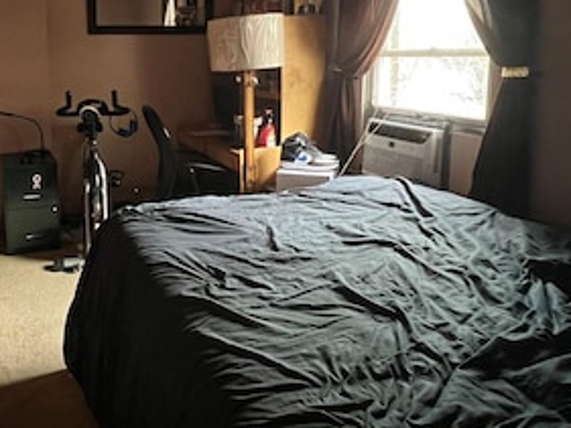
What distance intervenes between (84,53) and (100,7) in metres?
0.41

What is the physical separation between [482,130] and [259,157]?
125 cm

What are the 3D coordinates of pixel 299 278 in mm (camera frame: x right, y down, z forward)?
(16, 178, 1604)

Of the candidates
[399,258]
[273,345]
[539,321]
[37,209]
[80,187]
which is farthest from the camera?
[80,187]

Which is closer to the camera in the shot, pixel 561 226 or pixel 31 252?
pixel 561 226

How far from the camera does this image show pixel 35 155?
332 centimetres

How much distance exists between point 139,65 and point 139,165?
2.80 feet

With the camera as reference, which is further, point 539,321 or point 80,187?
point 80,187

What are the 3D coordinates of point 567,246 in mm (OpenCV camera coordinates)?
(857, 73, 1999)

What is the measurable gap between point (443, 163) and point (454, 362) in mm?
1656

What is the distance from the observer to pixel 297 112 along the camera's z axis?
11.1 feet

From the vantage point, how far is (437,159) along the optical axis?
9.13 feet

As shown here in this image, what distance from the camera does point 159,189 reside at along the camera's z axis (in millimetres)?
3365

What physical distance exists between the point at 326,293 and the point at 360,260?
11.4 inches

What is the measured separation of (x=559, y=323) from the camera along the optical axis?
4.89 feet

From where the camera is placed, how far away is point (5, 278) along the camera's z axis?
115 inches

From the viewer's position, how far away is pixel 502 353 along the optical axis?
1.32 meters

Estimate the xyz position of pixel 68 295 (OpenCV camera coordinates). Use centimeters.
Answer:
(-125, 47, 282)

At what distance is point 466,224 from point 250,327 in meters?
1.16

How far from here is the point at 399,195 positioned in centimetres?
243

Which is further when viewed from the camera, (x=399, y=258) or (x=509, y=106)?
(x=509, y=106)

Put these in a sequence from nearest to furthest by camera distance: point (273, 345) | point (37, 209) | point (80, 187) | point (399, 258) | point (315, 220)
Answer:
1. point (273, 345)
2. point (399, 258)
3. point (315, 220)
4. point (37, 209)
5. point (80, 187)

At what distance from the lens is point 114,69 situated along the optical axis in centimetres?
389
